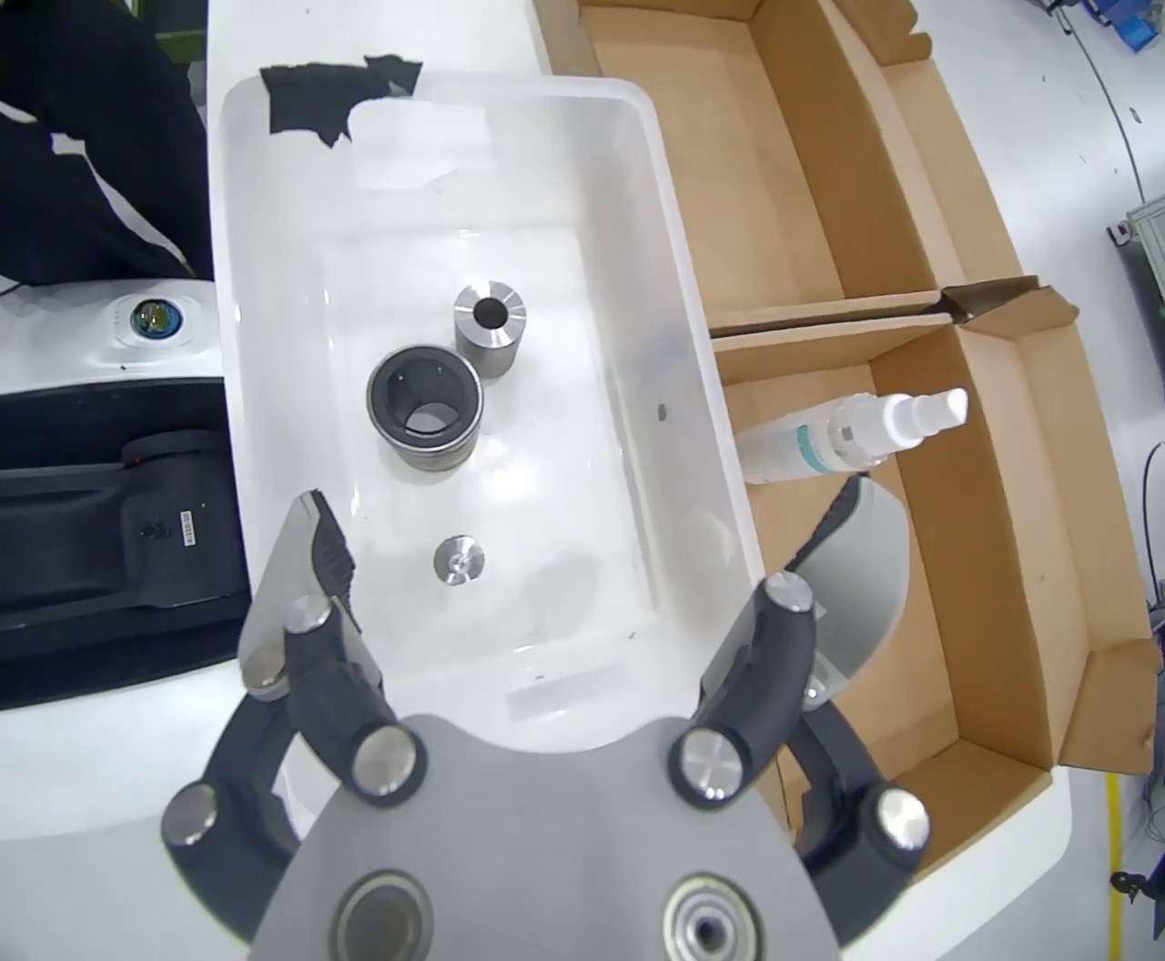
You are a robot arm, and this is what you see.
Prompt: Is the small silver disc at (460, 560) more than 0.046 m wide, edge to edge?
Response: No.

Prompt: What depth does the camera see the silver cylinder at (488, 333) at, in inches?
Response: 8.9 in.

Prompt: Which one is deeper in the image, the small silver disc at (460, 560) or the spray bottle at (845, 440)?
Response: The small silver disc.

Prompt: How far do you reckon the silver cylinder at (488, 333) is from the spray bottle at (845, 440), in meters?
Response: 0.188 m.

